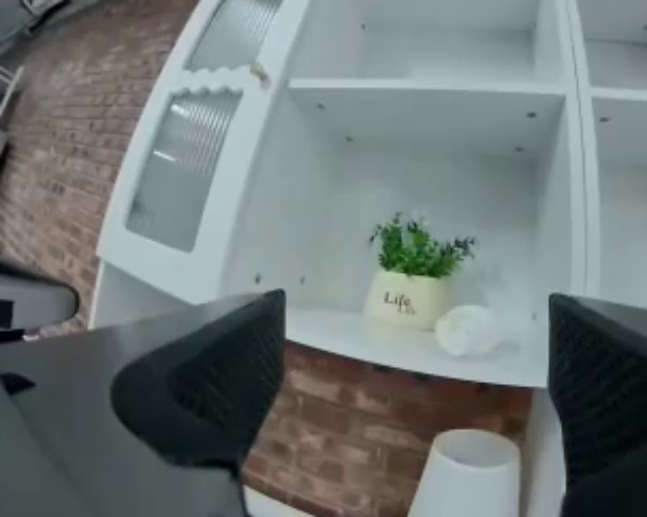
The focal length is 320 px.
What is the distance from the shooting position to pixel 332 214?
25.36 inches

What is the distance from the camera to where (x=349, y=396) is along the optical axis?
0.68 meters

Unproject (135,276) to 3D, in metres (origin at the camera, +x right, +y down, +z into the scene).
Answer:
(-0.280, 0.040, 0.494)

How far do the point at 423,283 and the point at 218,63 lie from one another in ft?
1.60

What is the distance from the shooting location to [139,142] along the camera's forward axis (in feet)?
1.75

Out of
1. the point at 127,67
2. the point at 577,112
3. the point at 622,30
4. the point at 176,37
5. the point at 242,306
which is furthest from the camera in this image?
the point at 127,67

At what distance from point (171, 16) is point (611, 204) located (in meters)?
1.72

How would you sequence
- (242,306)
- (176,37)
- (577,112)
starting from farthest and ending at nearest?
(176,37), (577,112), (242,306)

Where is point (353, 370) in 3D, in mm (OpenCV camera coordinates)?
(53, 225, 676)

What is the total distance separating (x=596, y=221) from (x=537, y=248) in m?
0.19

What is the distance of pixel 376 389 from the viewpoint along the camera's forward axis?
2.146 ft

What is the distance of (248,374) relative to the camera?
0.274ft

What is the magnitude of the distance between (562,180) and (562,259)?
0.304 feet

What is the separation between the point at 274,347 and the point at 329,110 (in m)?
0.45

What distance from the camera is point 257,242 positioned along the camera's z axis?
462 millimetres

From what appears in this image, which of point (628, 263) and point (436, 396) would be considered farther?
point (436, 396)

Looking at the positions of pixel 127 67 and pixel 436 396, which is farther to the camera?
pixel 127 67

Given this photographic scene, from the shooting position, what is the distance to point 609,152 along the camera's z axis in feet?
1.19

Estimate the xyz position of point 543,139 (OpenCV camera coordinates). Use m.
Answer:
(0.328, -0.161, 0.387)

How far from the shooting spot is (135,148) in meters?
0.54

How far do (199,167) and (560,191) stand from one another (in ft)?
1.61

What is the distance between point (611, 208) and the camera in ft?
1.39

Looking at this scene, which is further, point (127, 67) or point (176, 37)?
point (127, 67)
